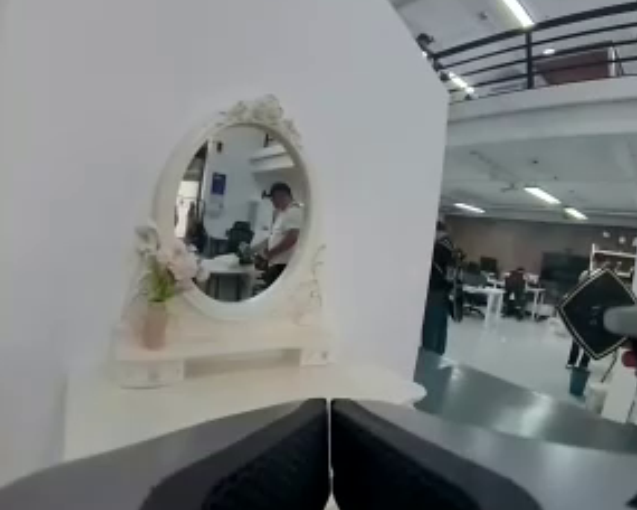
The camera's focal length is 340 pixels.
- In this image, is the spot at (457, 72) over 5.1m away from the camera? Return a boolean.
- False
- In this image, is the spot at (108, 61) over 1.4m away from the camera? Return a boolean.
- False
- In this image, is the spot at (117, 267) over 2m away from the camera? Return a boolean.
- False
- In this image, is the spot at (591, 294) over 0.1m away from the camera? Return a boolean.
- True
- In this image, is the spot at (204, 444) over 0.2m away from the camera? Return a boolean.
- False
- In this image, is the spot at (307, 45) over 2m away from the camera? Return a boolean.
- False
